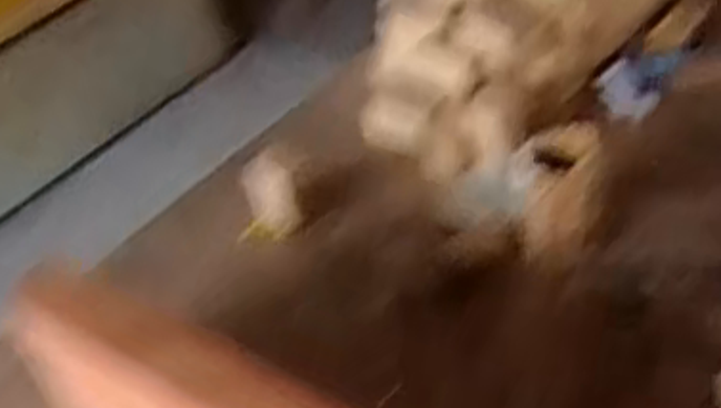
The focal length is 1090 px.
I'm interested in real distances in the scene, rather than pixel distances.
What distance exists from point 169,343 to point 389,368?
0.222m

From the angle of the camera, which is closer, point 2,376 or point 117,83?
point 2,376

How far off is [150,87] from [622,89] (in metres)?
1.176

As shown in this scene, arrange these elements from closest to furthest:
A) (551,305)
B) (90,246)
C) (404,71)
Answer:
(551,305) < (404,71) < (90,246)

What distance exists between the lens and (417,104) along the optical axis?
1.022m

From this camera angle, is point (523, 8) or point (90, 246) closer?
point (523, 8)

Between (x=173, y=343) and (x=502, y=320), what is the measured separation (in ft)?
0.863

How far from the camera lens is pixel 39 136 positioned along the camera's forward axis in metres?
2.002

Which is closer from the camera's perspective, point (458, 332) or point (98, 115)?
point (458, 332)

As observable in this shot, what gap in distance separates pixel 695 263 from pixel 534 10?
295 millimetres

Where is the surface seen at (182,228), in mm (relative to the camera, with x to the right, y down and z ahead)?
(-142, 20, 905)

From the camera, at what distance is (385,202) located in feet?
3.023

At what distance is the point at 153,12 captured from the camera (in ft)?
6.078

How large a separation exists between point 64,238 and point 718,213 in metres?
1.531

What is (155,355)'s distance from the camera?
0.716 metres

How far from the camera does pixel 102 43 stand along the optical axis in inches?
74.14

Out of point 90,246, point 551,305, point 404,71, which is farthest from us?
point 90,246

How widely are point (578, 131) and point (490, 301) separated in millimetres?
150

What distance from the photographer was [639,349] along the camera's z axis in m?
0.799

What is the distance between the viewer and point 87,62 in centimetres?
190.4

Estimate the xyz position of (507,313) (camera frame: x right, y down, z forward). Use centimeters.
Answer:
(11.4, 8.5, 84.0)

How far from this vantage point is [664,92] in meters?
0.960

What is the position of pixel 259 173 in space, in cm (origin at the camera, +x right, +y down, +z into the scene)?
(-8.3, -2.5, 92.3)
